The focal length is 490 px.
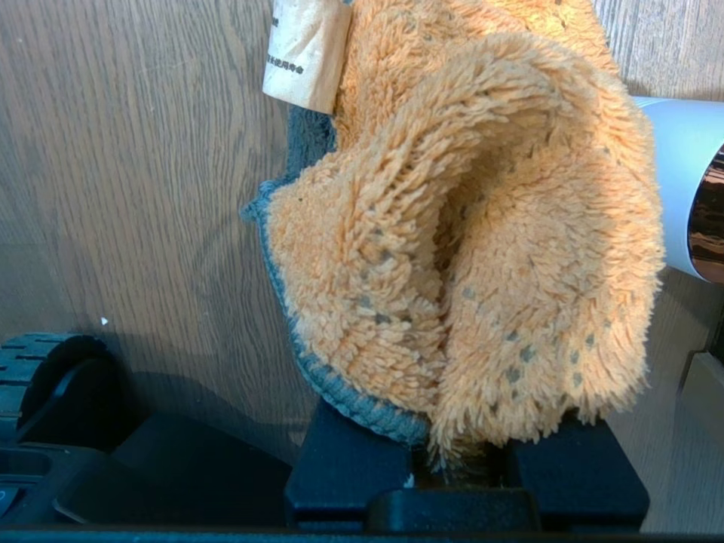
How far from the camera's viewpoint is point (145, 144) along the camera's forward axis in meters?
0.410

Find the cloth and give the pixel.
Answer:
(473, 250)

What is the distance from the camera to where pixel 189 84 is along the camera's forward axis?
384 mm

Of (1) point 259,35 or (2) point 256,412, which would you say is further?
(2) point 256,412

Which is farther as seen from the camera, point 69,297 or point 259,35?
point 69,297

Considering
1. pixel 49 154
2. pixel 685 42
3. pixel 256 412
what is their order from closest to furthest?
pixel 685 42 < pixel 49 154 < pixel 256 412

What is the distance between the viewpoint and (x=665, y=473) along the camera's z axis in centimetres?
50.1

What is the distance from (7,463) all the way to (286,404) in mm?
233

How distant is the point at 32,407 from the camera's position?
0.406m

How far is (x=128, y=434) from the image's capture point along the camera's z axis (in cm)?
53.4

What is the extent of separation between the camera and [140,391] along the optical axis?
52.2cm

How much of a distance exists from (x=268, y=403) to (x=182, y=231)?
0.647ft

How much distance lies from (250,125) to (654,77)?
31.0 cm

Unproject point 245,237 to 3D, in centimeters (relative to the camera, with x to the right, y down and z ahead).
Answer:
(-10.1, -3.0, 43.6)

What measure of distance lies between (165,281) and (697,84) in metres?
0.470

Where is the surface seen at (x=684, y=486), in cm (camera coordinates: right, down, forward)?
(35.9, 23.9, 50.7)

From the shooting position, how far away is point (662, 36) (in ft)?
1.073

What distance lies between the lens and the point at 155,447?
48.3 centimetres
